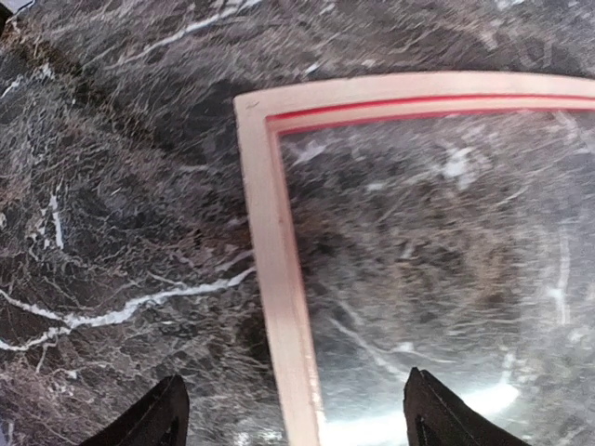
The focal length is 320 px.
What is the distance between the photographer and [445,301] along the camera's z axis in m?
0.166

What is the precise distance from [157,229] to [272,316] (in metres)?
0.084

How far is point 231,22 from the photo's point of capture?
187 millimetres

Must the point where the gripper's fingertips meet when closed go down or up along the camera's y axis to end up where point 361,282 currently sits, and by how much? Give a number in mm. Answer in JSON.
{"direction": "up", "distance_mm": 22}

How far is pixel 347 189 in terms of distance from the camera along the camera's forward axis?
0.571ft

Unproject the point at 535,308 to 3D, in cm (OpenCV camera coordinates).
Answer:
(16.3, 5.5, 16.2)

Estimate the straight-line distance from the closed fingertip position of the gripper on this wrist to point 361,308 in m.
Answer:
0.085

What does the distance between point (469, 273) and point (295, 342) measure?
0.356 feet

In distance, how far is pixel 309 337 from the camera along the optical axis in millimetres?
168

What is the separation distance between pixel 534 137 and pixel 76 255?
0.322 meters

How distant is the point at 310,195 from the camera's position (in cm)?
17.5

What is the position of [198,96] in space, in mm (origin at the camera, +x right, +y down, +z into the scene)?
(-57, -80, 183)

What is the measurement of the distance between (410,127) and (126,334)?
0.702ft

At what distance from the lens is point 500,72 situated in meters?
0.175

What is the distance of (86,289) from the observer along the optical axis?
6.95 inches

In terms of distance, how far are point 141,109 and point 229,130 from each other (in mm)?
64

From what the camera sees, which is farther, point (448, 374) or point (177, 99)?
point (177, 99)

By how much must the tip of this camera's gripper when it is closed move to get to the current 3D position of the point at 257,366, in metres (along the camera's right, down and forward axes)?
(-0.021, 0.026, 0.075)

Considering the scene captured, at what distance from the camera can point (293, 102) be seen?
17.7cm

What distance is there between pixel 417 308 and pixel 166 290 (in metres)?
0.144

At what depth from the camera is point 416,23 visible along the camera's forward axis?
7.16 inches

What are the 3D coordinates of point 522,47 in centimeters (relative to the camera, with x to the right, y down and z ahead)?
(18.4, -13.9, 17.8)

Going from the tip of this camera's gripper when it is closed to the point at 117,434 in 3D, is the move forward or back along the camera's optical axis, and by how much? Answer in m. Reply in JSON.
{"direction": "back", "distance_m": 0.037}
